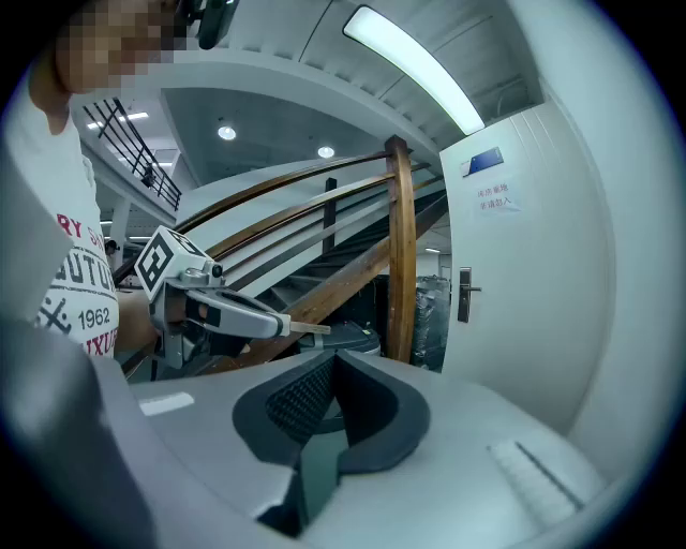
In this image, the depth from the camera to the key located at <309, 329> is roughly 0.17 metres.
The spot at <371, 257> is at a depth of 1.23 metres.
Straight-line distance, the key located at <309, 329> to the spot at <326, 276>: 1.44 metres.
